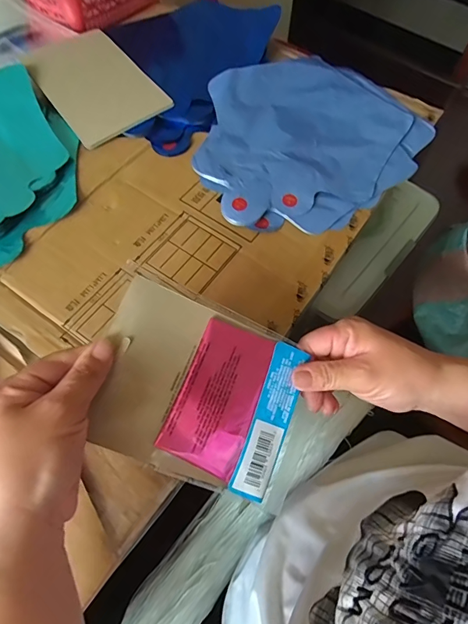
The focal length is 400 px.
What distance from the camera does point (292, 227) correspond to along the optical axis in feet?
1.336

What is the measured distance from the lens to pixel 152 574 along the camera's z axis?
0.455 metres

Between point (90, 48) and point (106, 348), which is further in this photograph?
point (90, 48)

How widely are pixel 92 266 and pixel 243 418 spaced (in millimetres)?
204

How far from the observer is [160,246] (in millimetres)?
391

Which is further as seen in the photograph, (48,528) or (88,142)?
(88,142)

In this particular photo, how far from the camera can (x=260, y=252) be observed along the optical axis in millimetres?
394

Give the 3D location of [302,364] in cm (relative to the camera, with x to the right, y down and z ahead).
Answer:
(5.3, 4.0, 30.7)

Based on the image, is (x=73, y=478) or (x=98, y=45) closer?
(x=73, y=478)

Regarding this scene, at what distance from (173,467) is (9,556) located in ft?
0.347

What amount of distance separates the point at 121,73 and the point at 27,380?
16.50 inches

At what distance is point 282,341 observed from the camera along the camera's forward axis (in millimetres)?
306

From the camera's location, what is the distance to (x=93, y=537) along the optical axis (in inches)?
10.77

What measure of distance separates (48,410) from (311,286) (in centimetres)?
24.9

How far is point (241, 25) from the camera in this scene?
0.557m

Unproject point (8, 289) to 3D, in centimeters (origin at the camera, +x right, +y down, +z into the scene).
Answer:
(-20.2, -2.1, 36.1)

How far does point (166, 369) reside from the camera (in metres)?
0.277

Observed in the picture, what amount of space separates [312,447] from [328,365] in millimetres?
220

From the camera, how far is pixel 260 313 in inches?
14.39

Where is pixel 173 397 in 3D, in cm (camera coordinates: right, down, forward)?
(-4.2, 5.8, 27.6)

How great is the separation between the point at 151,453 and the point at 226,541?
0.819 ft

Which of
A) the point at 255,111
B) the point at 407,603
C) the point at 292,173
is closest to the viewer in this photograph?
the point at 407,603

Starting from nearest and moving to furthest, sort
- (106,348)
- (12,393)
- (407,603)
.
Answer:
(407,603), (12,393), (106,348)
